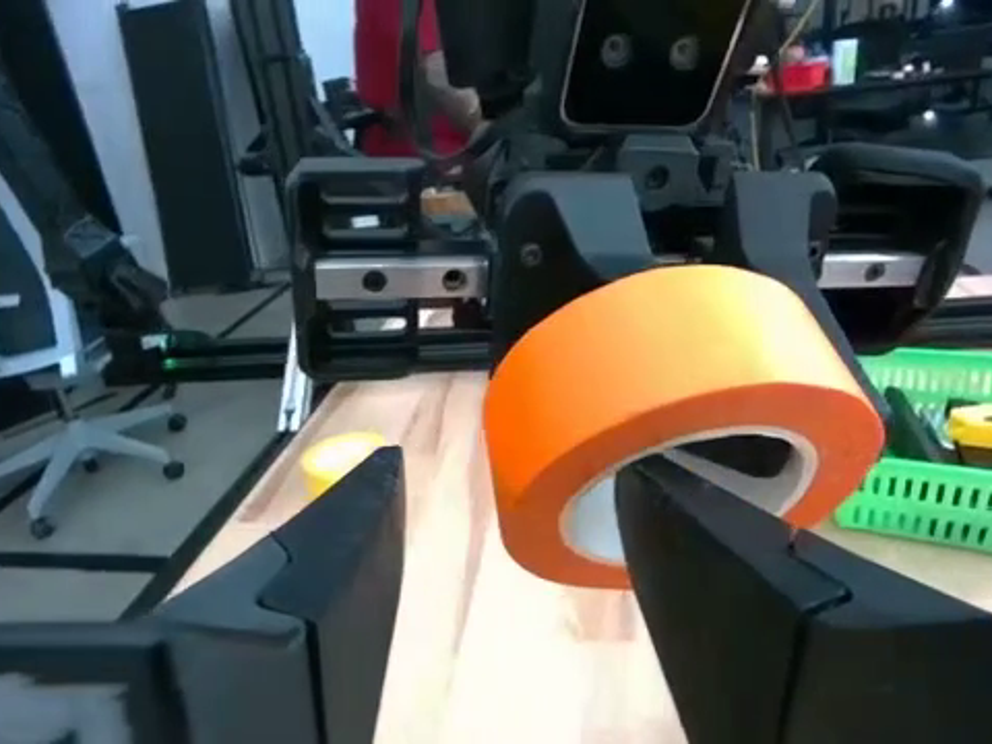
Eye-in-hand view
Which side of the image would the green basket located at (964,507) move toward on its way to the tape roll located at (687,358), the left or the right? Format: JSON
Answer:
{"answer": "left"}
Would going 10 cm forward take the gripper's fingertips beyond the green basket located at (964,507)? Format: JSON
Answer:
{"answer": false}
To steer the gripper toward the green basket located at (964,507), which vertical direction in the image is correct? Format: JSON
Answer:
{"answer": "down"}
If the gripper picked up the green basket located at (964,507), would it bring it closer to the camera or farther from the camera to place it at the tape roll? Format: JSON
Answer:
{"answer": "closer"}
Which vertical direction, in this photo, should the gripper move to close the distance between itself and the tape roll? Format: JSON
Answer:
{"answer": "up"}
